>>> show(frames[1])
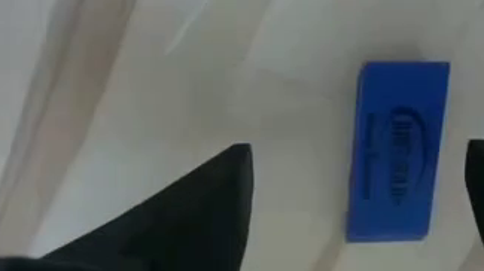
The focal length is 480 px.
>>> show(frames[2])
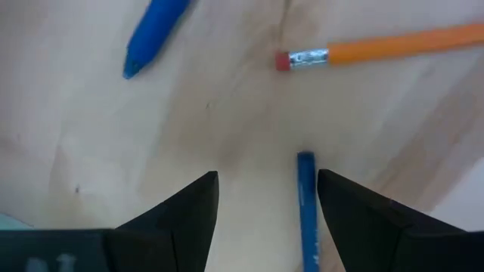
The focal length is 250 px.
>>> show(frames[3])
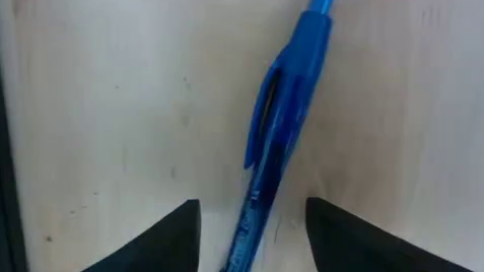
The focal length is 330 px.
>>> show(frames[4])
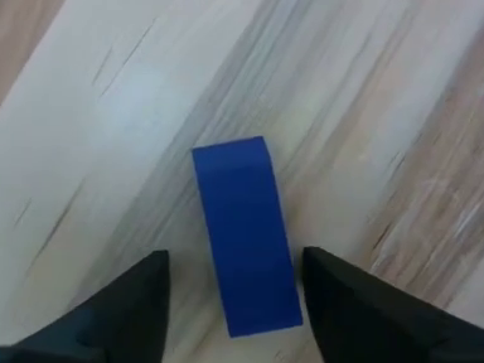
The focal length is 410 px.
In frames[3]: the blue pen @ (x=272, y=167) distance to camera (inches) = 3.9
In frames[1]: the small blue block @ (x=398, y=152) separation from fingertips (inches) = 0.5
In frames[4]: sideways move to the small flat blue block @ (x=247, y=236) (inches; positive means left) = -0.1
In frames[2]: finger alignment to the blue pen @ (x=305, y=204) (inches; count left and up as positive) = -0.7, -0.5
